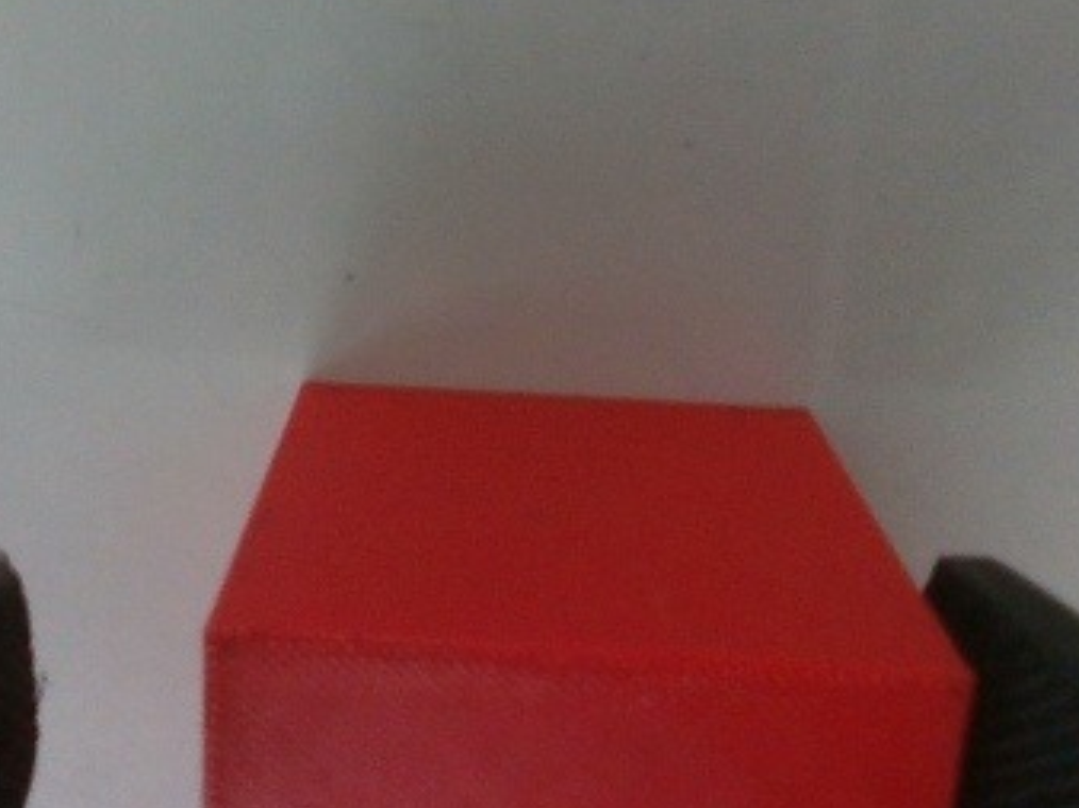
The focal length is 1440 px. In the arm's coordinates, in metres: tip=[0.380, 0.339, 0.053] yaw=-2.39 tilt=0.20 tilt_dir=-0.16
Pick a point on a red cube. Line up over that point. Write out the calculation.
Red cube: at (579, 614)
Where the gripper would land: (468, 662)
Gap right in the picture ≈ 0.009 m
Gap up in the picture ≈ 0.011 m
Picture right, in the arm's axes = (cos(yaw), sin(yaw)) = (cos(-2.39), sin(-2.39)) = (-0.731, -0.683)
Picture up, in the arm's axes = (-sin(yaw), cos(yaw)) = (0.683, -0.731)
Move = gap right × picture right + gap up × picture up = 0.009 × (-0.731, -0.683) + 0.011 × (0.683, -0.731) = (0.001, -0.014) m
New position = tip + move = (0.380, 0.339) + (0.001, -0.014) = (0.381, 0.325) m
Length of the move = √(0.001² + (-0.014)²) = 0.014 m
Already lined up (within 0.02 m)? 0.014 < 0.02, so yes
